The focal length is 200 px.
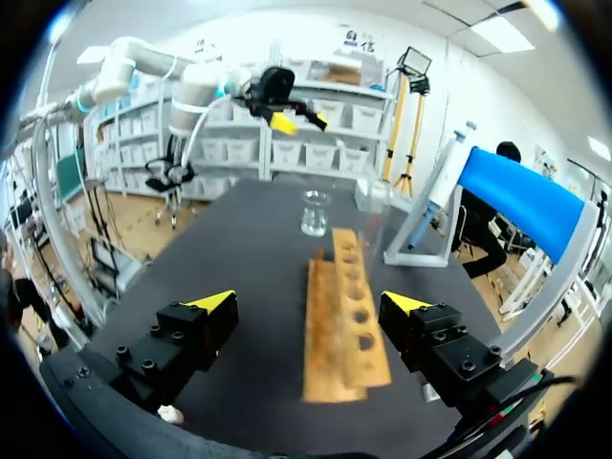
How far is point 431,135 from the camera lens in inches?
78.56

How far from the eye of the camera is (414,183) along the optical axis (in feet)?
7.581

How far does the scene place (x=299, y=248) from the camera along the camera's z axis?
0.417m

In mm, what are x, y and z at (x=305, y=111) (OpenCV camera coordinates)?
(-10, -238, 382)

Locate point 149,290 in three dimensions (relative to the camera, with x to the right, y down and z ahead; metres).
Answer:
(-0.277, 0.115, 0.252)

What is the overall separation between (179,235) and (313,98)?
2.105 metres

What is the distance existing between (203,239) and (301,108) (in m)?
0.358

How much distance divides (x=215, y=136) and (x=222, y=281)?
242.9 cm

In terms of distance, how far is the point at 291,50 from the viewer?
169.0 centimetres

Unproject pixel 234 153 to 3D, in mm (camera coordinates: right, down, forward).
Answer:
(-739, -686, 1803)

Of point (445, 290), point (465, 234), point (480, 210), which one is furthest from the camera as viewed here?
point (465, 234)

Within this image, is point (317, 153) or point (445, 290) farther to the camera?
point (317, 153)

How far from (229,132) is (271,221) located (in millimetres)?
2156

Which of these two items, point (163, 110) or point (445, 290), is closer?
point (445, 290)

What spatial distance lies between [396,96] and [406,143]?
2.564 feet

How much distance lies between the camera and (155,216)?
185.3 centimetres

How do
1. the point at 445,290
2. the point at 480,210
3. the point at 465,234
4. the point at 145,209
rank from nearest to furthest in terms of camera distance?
the point at 445,290, the point at 480,210, the point at 465,234, the point at 145,209

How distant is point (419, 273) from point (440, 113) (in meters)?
2.507

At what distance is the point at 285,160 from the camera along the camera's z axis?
73.73 inches

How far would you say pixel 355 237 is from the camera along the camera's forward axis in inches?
12.20

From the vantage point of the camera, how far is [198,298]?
26.7 cm

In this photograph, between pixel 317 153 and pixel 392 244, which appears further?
pixel 317 153

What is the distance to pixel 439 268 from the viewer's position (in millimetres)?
382
